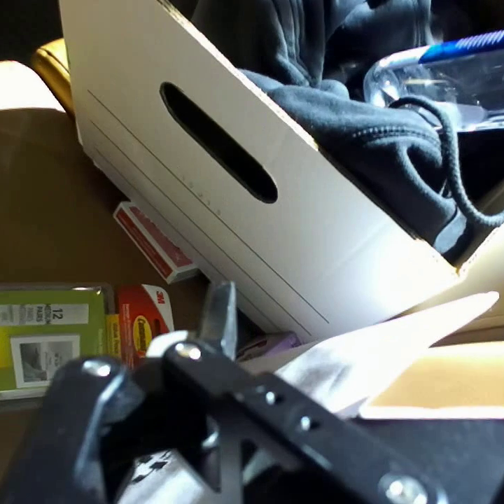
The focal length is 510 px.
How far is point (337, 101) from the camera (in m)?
0.289
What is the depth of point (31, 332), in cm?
38.4
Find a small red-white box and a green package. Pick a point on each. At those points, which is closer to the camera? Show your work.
Small red-white box: pixel (156, 241), depth ≈ 48.9 cm
Green package: pixel (33, 342), depth ≈ 38.2 cm
Comparison: 38.2 < 48.9
Answer: green package
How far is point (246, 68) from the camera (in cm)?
33.0
